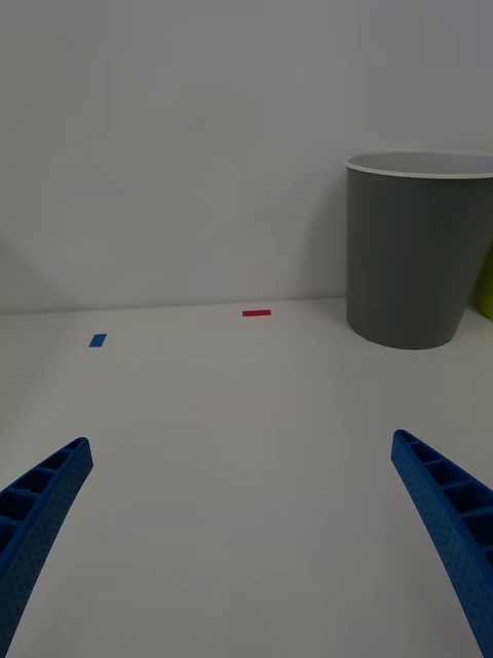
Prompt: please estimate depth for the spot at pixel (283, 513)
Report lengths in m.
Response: It's about 0.336 m away.

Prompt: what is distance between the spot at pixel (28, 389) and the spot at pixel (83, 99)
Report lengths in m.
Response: I get 0.379 m.

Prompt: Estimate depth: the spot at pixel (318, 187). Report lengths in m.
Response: Close to 0.598 m.

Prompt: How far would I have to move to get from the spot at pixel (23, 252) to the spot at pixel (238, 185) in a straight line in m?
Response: Close to 0.348 m.

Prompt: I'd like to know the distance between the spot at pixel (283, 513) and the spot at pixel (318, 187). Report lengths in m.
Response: I get 0.456 m.

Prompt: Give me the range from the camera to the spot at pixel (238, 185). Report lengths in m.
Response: I'd say 0.589 m.

